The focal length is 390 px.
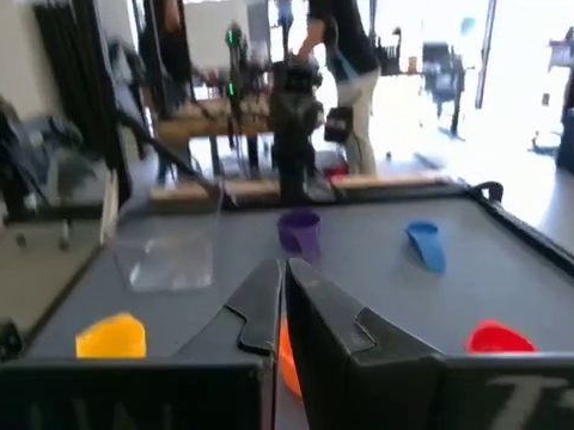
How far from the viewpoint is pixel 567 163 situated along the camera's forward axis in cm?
297.3

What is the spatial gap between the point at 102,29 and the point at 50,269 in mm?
2489

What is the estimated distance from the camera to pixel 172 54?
97.57 inches

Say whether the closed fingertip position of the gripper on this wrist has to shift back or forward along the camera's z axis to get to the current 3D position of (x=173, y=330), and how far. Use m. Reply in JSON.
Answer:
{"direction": "forward", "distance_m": 0.365}

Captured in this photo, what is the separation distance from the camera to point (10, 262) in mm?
2762

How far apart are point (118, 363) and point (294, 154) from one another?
2.512 feet

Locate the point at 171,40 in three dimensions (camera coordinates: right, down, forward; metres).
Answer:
(-0.753, -1.141, 2.477)

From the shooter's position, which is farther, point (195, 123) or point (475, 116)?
point (475, 116)

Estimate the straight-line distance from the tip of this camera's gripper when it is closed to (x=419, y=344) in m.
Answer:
0.05

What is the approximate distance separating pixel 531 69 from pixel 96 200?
4.38m

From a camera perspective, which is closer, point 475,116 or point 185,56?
point 185,56

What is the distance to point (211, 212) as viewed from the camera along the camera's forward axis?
0.80m

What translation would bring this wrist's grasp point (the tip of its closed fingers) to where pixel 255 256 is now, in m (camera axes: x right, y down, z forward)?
(-0.055, 0.049, 0.531)

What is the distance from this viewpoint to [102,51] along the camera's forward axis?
0.71m

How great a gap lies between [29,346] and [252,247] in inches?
13.90

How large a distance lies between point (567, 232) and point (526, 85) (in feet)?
8.21

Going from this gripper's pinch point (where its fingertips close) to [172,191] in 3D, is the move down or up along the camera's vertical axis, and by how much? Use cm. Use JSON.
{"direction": "up", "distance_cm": 7.0}

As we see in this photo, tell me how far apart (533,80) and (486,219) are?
4.01m

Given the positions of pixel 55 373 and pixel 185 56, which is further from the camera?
pixel 185 56

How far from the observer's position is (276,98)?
2.082 ft

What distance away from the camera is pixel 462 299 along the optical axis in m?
0.52

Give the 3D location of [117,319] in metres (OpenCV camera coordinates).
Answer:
(-0.197, 0.122, 0.437)

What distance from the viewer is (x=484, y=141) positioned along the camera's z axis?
3852mm

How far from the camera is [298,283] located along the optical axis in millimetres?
88

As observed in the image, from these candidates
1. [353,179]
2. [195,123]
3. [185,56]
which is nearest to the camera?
[353,179]

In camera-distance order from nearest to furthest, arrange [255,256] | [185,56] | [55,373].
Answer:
[55,373]
[255,256]
[185,56]

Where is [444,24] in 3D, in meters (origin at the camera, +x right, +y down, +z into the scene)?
(1.661, -2.028, 4.276)
